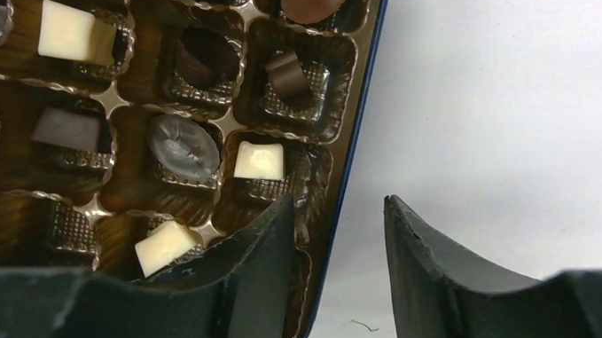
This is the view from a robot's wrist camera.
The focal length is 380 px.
Determine the left-right offset of the brown gridded liner from the fingertips.
1: 10 centimetres left 2: 10 centimetres right
Answer: 1
What is the distance between the camera and the brown gridded liner?
1: 14 centimetres 2: 21 centimetres
Answer: 1
